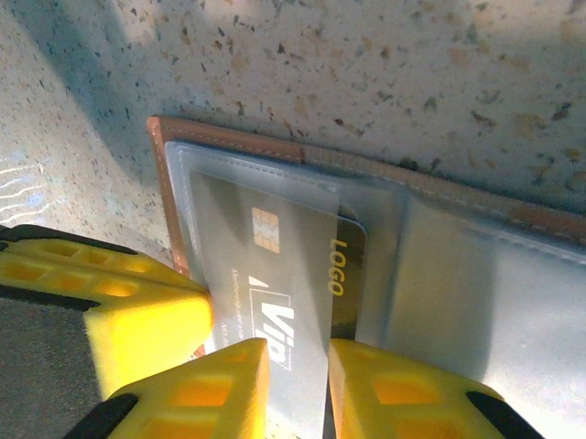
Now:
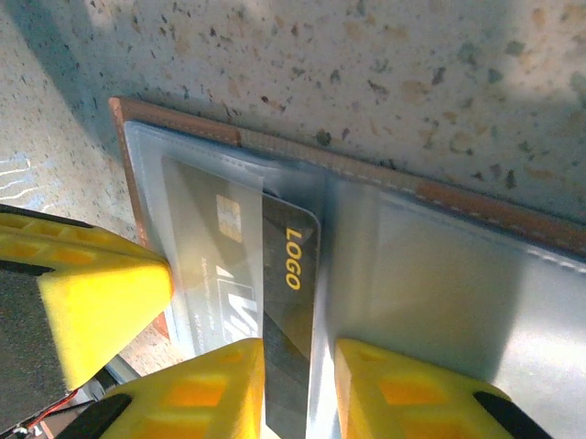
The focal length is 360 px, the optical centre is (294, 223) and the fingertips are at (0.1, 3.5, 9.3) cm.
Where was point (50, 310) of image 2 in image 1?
[95, 346]
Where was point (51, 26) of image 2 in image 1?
[80, 32]
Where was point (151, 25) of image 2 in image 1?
[204, 37]
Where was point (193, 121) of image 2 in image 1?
[249, 139]
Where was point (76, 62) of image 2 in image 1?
[107, 70]
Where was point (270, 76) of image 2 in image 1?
[349, 98]
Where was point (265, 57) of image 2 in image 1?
[344, 78]
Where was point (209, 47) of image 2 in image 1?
[274, 64]
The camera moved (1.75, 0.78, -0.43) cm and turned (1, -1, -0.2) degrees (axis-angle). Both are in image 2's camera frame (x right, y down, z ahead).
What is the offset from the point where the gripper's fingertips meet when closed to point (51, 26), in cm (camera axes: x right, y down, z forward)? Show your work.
Match in image 1: (80, 32)
Lens distortion: small
Corrected for the turn = (80, 32) rotated by (-1, 1, 0.2) degrees = (91, 41)
Shift in x = 91 − 51 = 40 px
Pixels from centre = 91 − 294 = -203 px
Depth = (focal length × move right − pixels from centre × move ahead) / shift = (360 × 1.75 − (-203) × (-0.43)) / 40 = (630 − 87.29) / 40 = 542.71 / 40 = 13.6 cm
Right of the camera = (x − centre x) × depth / focal length = (51 − 294) × 13.6 / 360 = -9.2 cm
Down from the camera = (y − centre y) × depth / focal length = (26 − 223) × 13.6 / 360 = -7.4 cm
From the fingertips = (right, down, depth) − fingertips = (-9.2, -7.4, 13.6) − (0.1, 3.5, 9.3) = (-9.3, -10.9, 4.3) cm
Would closing now pinch that exact spot? no
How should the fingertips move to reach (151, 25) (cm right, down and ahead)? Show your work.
Match in image 1: (204, 37)
Lens distortion: small
Corrected for the turn = (204, 37) rotated by (-1, 1, 0.2) degrees = (212, 45)
Shift in x = 212 − 151 = 61 px
Pixels from centre = 212 − 294 = -82 px
Depth = (focal length × move right − pixels from centre × move ahead) / shift = (360 × 1.75 − (-82) × (-0.43)) / 61 = (630 − 35.26) / 61 = 594.74 / 61 = 9.7 cm
Right of the camera = (x − centre x) × depth / focal length = (151 − 294) × 9.7 / 360 = -3.9 cm
Down from the camera = (y − centre y) × depth / focal length = (25 − 223) × 9.7 / 360 = -5.3 cm
From the fingertips = (right, down, depth) − fingertips = (-3.9, -5.3, 9.7) − (0.1, 3.5, 9.3) = (-4.0, -8.8, 0.4) cm
Would closing now pinch that exact spot? no
